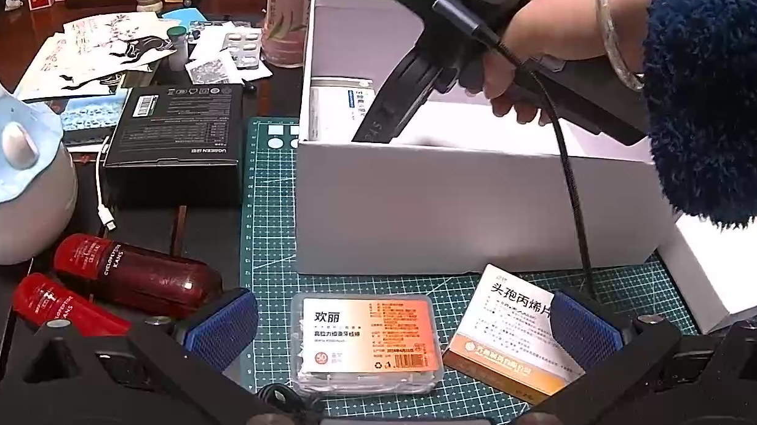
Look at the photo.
* **pixel of the green cutting mat:** x=272, y=248
* **black carton pixel:** x=180, y=137
* **white open box position in the image:** x=469, y=198
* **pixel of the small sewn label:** No small sewn label in view
